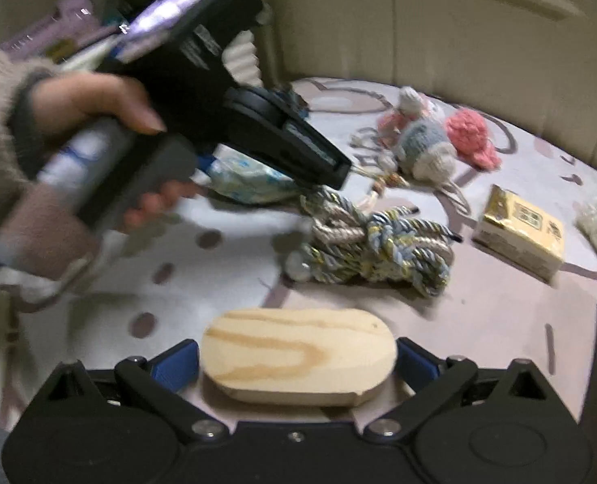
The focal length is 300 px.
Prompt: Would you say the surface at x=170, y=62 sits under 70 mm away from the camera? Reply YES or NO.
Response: NO.

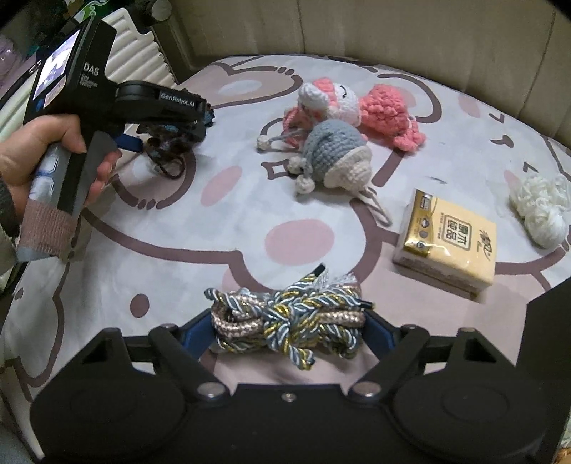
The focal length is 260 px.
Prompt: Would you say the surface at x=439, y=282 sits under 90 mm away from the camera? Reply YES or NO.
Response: NO.

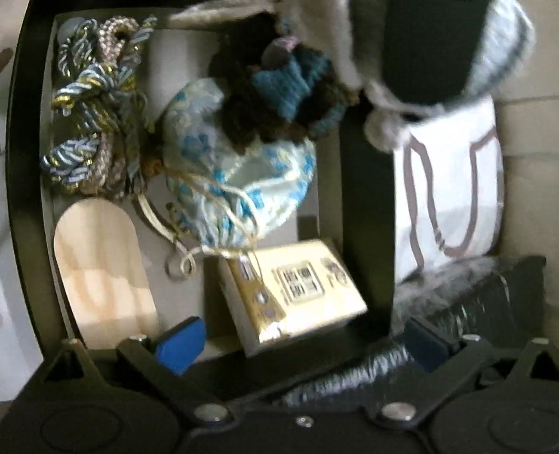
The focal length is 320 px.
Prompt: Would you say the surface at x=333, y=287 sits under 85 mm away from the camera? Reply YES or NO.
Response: NO.

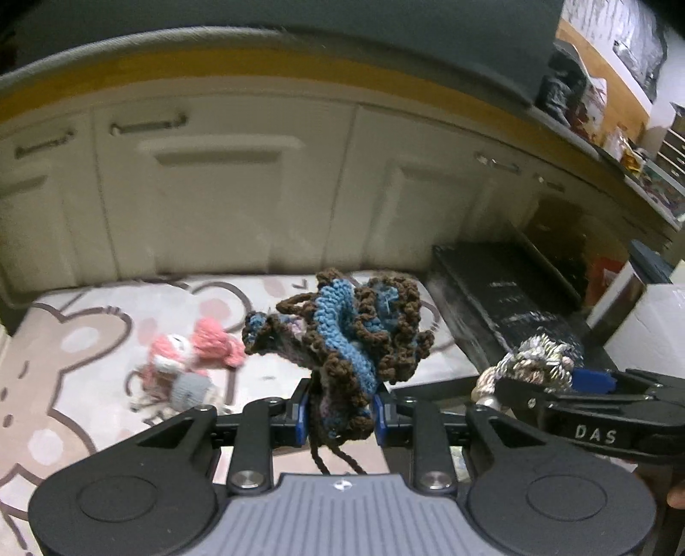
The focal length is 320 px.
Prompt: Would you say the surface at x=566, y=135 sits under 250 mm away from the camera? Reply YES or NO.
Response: NO.

